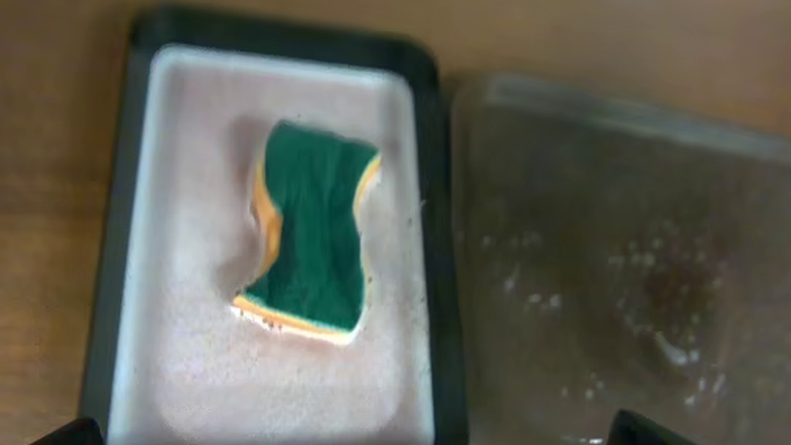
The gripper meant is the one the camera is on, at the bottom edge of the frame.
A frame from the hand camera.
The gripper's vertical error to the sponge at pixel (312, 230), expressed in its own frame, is 0.036 m down.
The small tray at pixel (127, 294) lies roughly 0.219 m from the fingertips.
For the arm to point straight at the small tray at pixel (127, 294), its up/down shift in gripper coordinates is 0.063 m down.
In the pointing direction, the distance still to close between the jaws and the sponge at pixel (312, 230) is 0.191 m.
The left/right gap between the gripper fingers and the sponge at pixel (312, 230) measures 0.026 m left.
